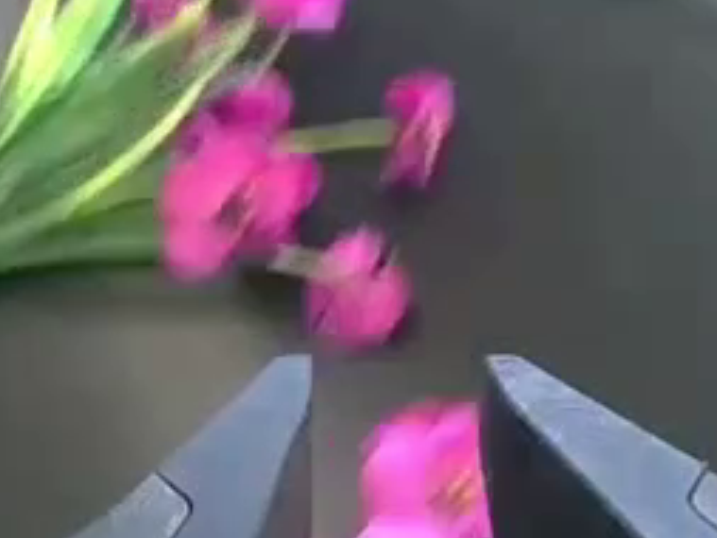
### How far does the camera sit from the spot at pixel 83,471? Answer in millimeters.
269 mm, roughly.

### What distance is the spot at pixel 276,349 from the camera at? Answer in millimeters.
Approximately 272 mm.

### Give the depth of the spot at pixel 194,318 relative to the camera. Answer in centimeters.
Roughly 28.2 cm from the viewpoint.

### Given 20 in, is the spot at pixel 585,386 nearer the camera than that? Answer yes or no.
yes

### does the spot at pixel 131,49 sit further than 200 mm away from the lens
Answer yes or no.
yes

